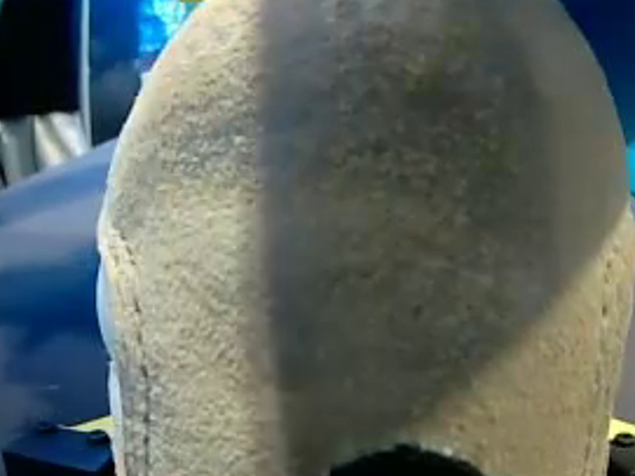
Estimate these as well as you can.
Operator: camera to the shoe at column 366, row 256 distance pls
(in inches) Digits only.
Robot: 2.0
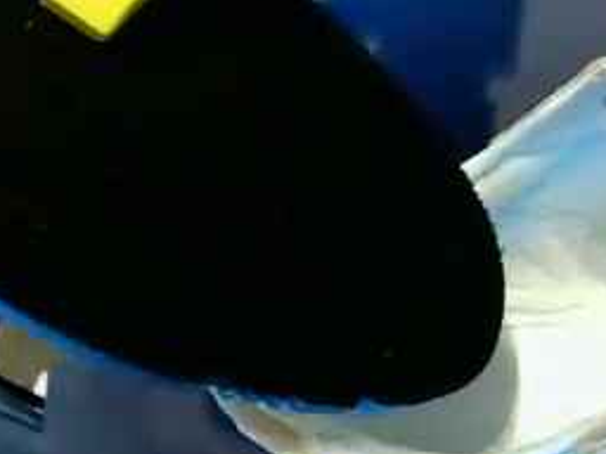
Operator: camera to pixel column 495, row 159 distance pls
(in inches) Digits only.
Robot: 5.0
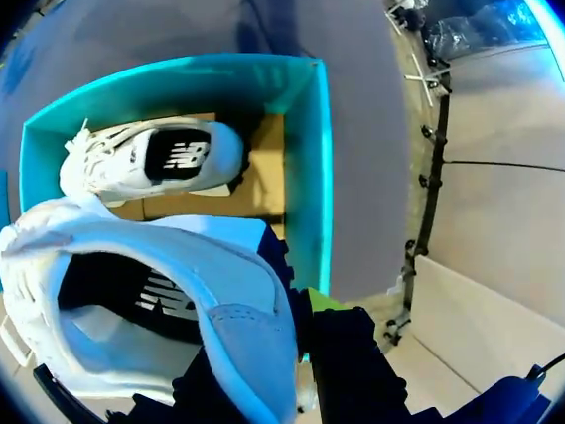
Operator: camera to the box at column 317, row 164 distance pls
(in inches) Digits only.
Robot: 6.7
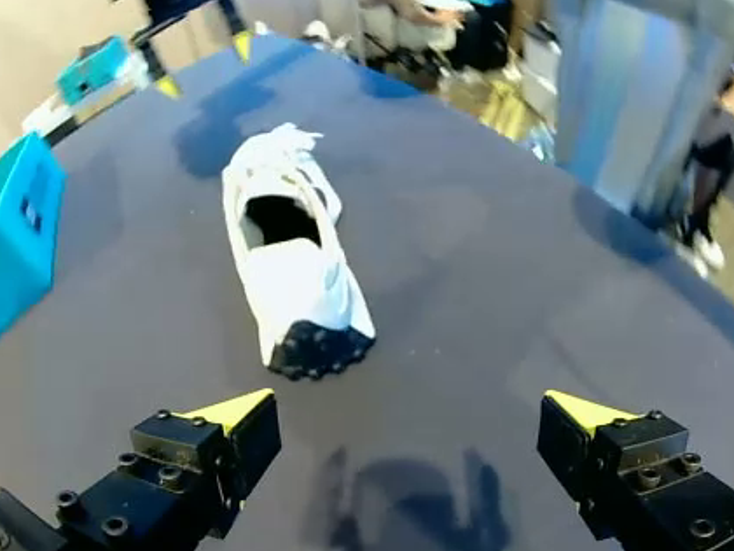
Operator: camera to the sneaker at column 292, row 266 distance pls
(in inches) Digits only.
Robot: 8.5
